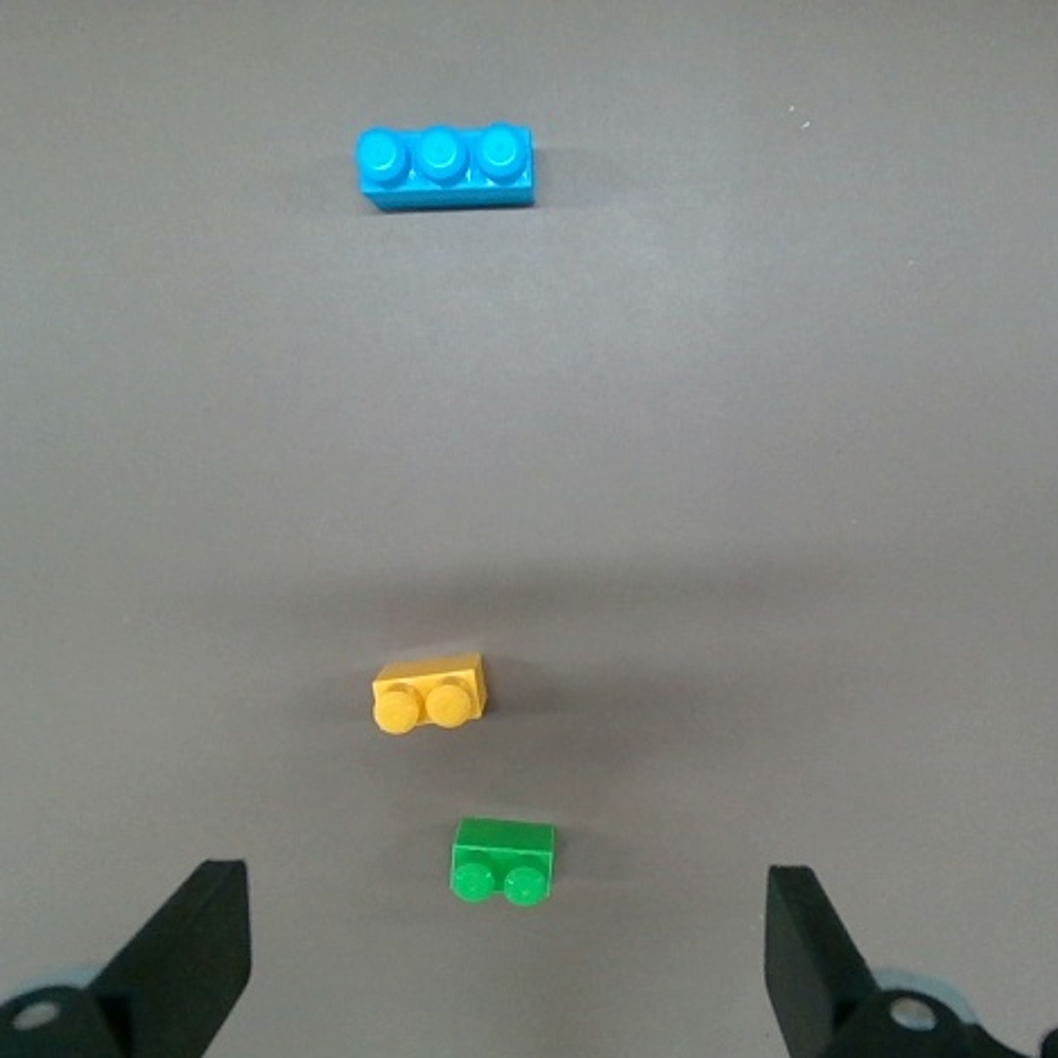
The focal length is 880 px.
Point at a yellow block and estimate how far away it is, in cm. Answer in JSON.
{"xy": [417, 690], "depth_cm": 52.4}
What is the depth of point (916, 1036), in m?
0.100
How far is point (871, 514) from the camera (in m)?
0.543
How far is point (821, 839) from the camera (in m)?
0.583
